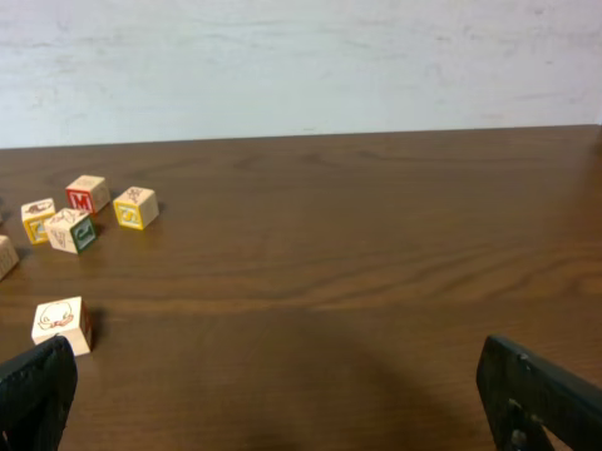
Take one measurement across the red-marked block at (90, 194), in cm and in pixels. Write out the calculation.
Physical span ≈ 4.4 cm
Edge pixels: (67, 194), (110, 194)
Span in the image = 110 − 67 = 43 px
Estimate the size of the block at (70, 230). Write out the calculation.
Physical span ≈ 4.2 cm
Edge pixels: (70, 208), (70, 252)
Span in the image = 252 − 208 = 44 px
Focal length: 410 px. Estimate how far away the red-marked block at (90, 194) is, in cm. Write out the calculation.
Distance = focal length × physical span ÷ span in the image = 410 × 4.4 ÷ 43 = 42.0 cm
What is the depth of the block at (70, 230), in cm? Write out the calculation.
Distance = focal length × physical span ÷ span in the image = 410 × 4.2 ÷ 44 = 39.1 cm
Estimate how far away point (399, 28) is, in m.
0.534
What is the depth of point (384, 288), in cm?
33.6
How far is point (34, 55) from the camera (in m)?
0.525
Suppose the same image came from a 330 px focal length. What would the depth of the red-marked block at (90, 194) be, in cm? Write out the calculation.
Distance = focal length × physical span ÷ span in the image = 330 × 4.4 ÷ 43 = 33.8 cm
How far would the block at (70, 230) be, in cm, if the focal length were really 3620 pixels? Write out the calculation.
Distance = focal length × physical span ÷ span in the image = 3620 × 4.2 ÷ 44 = 345.5 cm
